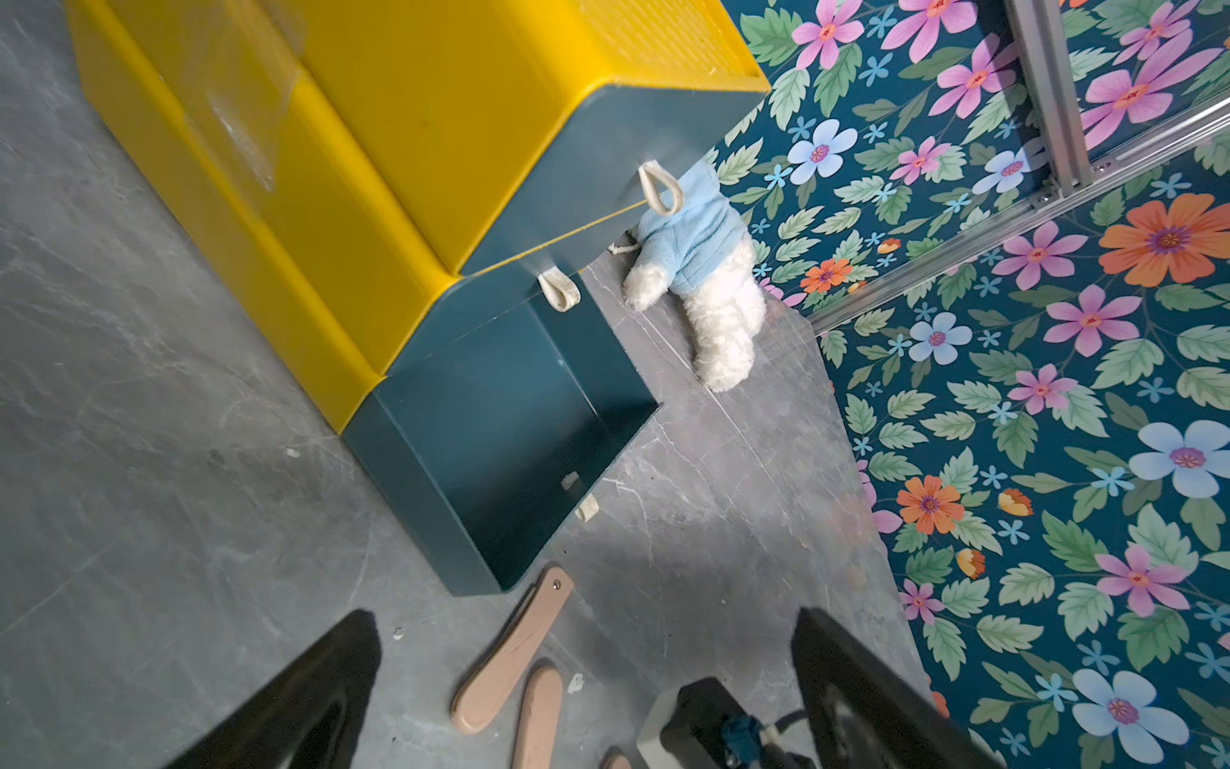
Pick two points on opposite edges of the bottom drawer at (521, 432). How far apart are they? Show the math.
Physical size ≈ 19.4 cm
Edges: (399, 517), (628, 359)
Size in the image = sqrt((628 - 399)^2 + (517 - 359)^2) = 278 px
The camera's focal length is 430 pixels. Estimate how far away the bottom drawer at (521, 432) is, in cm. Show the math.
Depth = focal length * physical size / size in the image = 430 * 19.4 / 278 = 30.0 cm
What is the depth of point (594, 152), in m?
0.122
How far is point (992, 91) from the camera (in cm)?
54.0
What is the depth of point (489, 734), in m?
0.234
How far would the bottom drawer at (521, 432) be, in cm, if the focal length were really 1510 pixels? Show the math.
Depth = focal length * physical size / size in the image = 1510 * 19.4 / 278 = 105.4 cm
